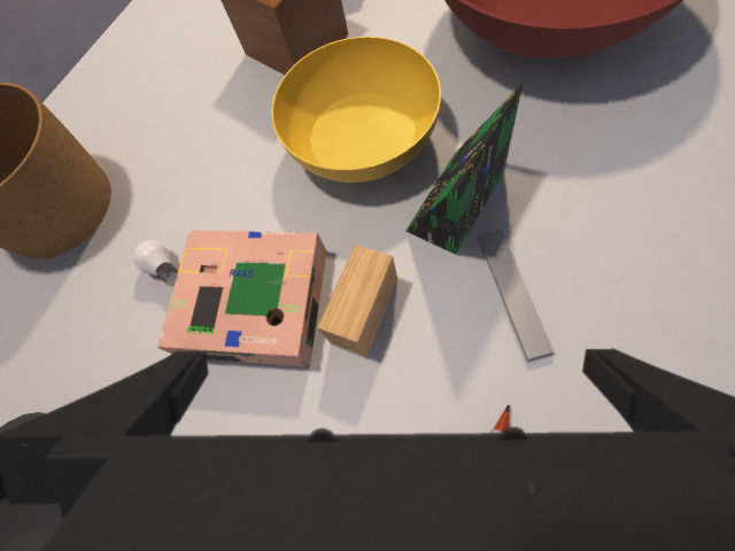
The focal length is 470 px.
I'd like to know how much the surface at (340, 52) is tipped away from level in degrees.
80 degrees
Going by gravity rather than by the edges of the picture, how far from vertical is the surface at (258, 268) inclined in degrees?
90 degrees
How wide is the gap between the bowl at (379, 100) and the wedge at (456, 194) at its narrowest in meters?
0.02 meters
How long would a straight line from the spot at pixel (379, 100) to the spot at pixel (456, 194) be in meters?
0.15 meters
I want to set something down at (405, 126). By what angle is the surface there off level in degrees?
0 degrees
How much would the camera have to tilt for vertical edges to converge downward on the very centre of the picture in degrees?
24 degrees
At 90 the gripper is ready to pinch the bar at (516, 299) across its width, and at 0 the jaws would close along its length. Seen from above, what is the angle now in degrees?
76 degrees
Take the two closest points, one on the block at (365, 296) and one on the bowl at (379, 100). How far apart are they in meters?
0.05 meters
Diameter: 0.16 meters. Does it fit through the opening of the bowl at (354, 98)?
No
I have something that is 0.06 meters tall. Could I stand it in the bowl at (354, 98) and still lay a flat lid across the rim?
No
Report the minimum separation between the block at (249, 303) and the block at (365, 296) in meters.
0.01 meters
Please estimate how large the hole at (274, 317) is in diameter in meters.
0.01 meters
